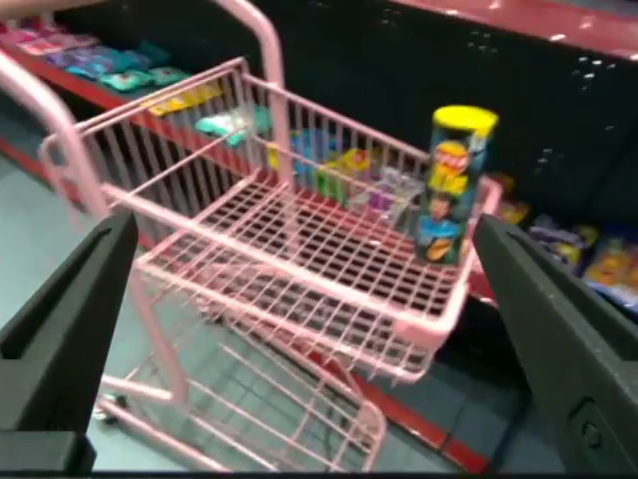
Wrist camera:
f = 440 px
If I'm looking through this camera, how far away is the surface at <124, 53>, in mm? 1286mm
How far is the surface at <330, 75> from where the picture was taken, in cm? 106.5cm
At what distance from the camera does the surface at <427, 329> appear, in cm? 37.6cm
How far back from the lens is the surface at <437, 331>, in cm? 37.7cm
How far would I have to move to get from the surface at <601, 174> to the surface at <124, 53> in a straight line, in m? 1.290m
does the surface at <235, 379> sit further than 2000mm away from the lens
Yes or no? no
